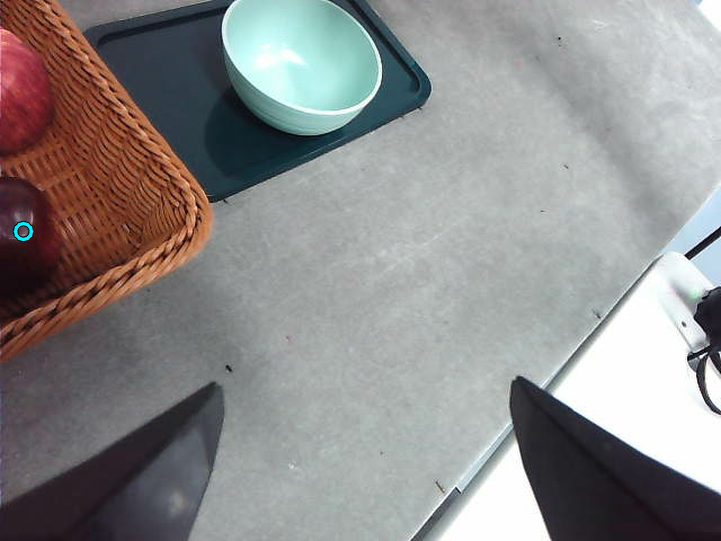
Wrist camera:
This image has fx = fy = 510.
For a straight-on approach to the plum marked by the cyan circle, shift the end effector 173 mm to the left and 0 mm up.
